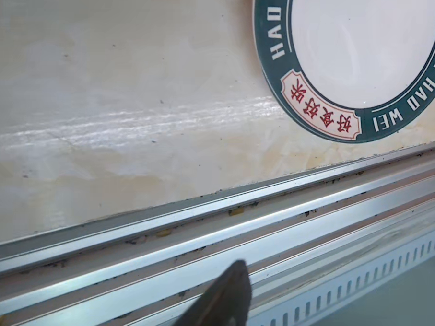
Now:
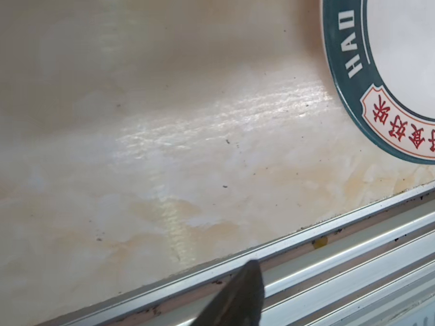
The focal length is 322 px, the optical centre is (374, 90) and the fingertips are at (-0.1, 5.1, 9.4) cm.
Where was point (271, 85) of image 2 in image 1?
[206, 58]
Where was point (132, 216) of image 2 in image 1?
[60, 158]
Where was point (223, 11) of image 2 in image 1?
out of view
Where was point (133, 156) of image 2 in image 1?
[71, 102]
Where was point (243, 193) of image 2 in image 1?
[170, 150]
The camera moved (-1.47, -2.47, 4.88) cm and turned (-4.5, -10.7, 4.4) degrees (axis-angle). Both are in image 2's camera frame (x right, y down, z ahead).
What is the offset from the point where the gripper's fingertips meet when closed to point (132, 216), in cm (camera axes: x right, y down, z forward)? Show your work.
In image 1: (60, 158)
Lens distortion: small
With the camera's turn undone = (60, 158) rotated by (4.5, 10.7, -4.4) degrees = (168, 142)
Parallax in y = 142 - 216 = -74 px
Pixels from centre = 142 - 90 = 52 px
Depth = (focal length · move down - pixels from centre · move ahead) / parallax = (322 · (-2.47) - 52 · 4.88) / (-74) = (-795.34 - 253.76) / (-74) = -1049.1 / (-74) = 14.2 cm
Right of the camera ≈ -10.7 cm
Down from the camera ≈ 5.2 cm
From the fingertips = (right, down, depth) - fingertips = (-10.7, 5.2, 14.2) - (-0.1, 5.1, 9.4) = (-10.6, 0.1, 4.8) cm
Between the fingers? no
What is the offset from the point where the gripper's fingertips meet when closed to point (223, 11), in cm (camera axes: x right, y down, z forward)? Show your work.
In image 1: out of view, so can't triangulate
Depth ≈ 14.0 cm
Right of the camera ≈ -6.6 cm
Down from the camera ≈ -3.2 cm
From the fingertips = (right, down, depth) - fingertips = (-6.6, -3.2, 14.0) - (-0.1, 5.1, 9.4) = (-6.5, -8.3, 4.6) cm
Between the fingers? no
